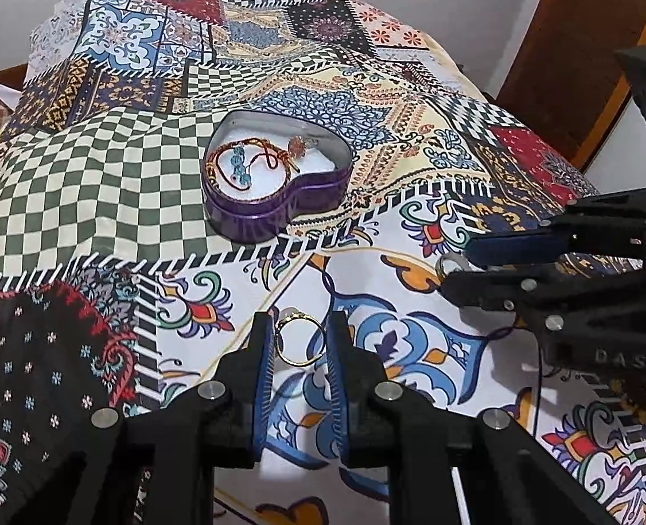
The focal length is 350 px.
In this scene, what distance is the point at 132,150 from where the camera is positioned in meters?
0.227

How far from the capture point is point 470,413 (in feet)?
0.395

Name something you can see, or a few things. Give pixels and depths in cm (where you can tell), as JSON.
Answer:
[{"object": "thin gold ring", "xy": [298, 338]}, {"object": "purple heart-shaped tin", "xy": [243, 212], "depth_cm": 19.6}, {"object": "patchwork bedspread", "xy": [71, 186], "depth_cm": 18.7}]

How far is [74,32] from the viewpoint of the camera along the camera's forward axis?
31.9 centimetres

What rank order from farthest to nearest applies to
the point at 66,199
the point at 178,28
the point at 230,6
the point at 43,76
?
the point at 230,6, the point at 178,28, the point at 43,76, the point at 66,199

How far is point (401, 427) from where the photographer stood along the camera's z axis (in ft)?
0.228

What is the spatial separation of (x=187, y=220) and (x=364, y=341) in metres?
0.135

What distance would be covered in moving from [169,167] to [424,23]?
174.8cm

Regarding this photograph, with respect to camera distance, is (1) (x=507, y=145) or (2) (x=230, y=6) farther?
(2) (x=230, y=6)

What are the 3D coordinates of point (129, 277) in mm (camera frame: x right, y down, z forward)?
(-104, 10, 171)

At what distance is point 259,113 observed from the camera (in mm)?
239

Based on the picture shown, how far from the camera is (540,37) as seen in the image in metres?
1.446

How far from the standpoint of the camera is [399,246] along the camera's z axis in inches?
7.29

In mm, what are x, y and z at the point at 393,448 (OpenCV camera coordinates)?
(16, 41, 68)

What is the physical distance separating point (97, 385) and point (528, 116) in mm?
2265

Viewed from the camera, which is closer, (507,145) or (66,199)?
(66,199)

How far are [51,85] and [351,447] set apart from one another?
18.80 inches

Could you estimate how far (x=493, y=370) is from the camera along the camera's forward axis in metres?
0.136
